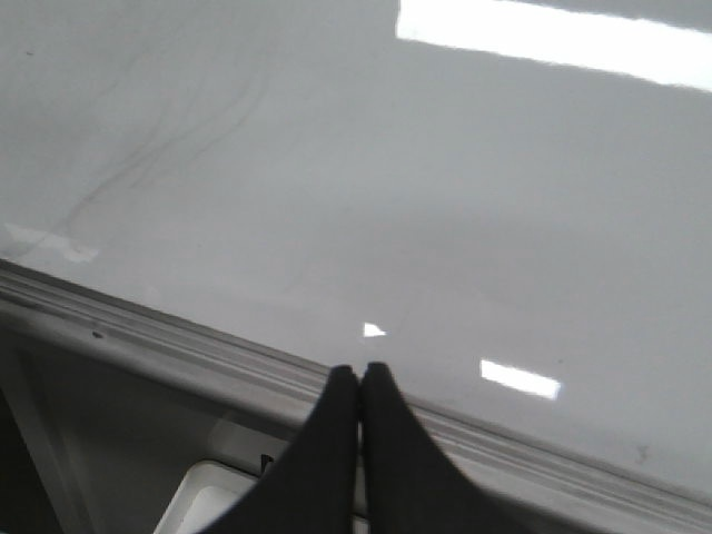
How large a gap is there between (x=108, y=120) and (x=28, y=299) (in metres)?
0.06

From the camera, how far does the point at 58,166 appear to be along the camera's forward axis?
183 millimetres

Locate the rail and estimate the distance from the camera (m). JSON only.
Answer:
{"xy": [135, 335], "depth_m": 0.169}

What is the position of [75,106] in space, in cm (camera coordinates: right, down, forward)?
(-9.6, -5.0, 18.5)

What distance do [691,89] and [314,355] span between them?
0.459 ft

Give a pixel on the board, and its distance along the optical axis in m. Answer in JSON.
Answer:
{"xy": [501, 223], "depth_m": 0.168}

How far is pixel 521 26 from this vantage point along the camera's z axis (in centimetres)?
17.2

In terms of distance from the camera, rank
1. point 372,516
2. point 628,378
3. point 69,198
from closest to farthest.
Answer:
point 372,516, point 628,378, point 69,198

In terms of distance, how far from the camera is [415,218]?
0.559 ft

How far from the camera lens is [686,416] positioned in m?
0.16

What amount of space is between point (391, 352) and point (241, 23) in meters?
0.12

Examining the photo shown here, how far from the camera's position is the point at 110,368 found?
187 mm

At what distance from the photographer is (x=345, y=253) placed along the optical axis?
171 mm

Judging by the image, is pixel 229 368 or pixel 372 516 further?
pixel 229 368

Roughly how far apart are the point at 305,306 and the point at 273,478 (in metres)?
0.10

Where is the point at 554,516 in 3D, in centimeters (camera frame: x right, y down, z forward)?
(5.7, 7.7, 16.3)

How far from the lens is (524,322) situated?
0.16 metres

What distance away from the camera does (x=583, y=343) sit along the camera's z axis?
16.2cm

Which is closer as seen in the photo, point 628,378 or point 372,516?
point 372,516
